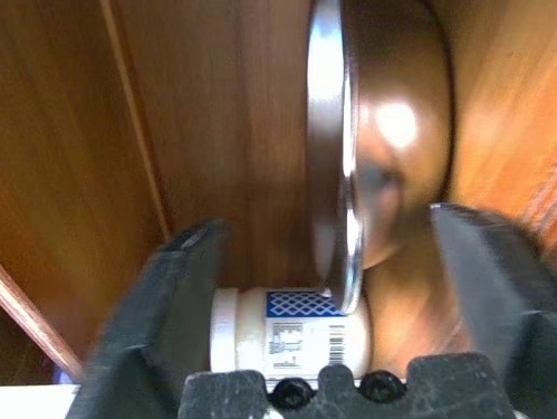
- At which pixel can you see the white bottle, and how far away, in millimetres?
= 290,329, 271mm
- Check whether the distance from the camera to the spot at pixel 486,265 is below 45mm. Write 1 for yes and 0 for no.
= 0
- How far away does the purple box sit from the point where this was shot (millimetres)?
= no purple box in view
